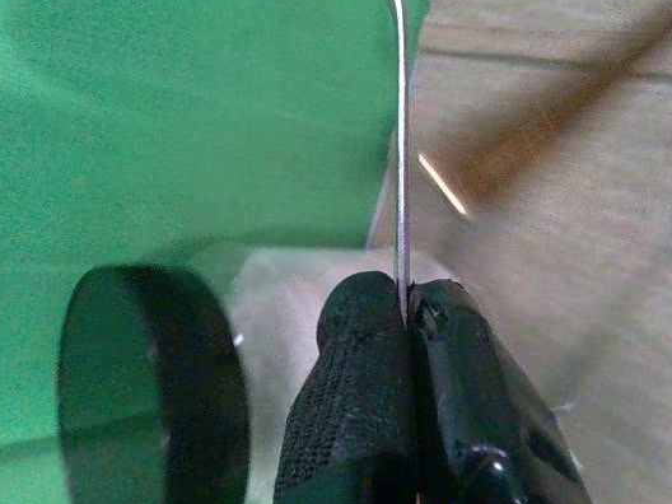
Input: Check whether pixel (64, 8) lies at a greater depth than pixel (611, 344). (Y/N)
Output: N
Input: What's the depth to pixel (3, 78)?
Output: Approx. 18.4cm
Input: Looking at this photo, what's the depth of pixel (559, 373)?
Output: Approx. 23.3cm
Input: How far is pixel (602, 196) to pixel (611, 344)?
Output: Approx. 6.3cm
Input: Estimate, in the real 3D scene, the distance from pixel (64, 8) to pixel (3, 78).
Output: Approx. 3.2cm
